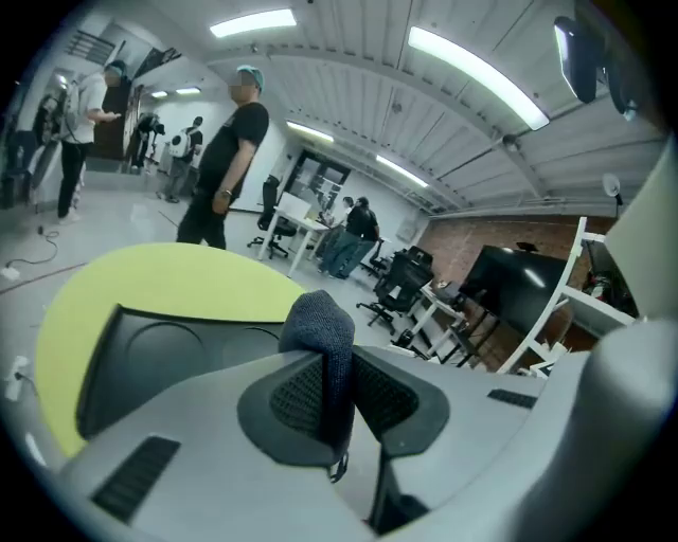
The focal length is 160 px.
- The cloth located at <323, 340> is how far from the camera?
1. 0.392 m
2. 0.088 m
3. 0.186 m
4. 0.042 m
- 2.
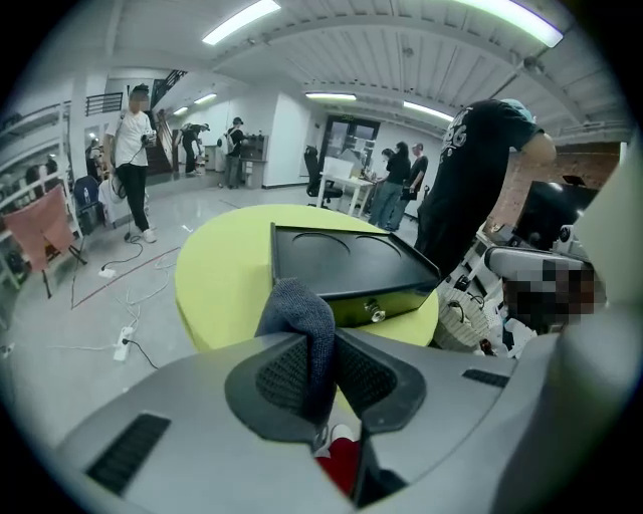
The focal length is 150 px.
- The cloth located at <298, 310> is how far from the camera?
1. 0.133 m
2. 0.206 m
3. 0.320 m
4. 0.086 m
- 4.
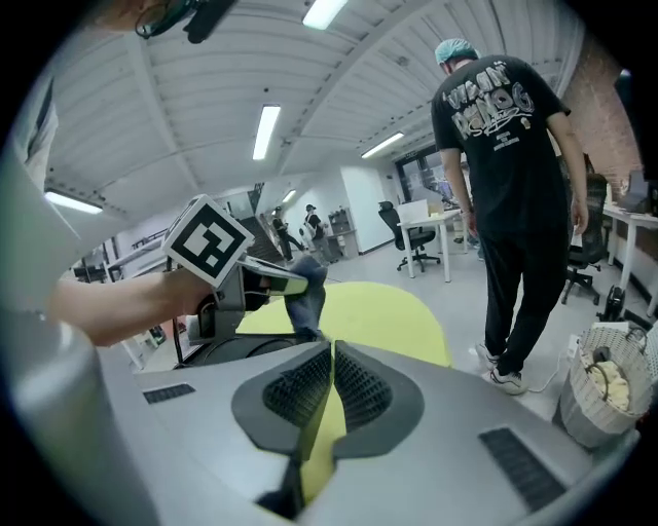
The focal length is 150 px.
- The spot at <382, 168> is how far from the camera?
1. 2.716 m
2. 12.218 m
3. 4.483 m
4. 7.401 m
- 3.
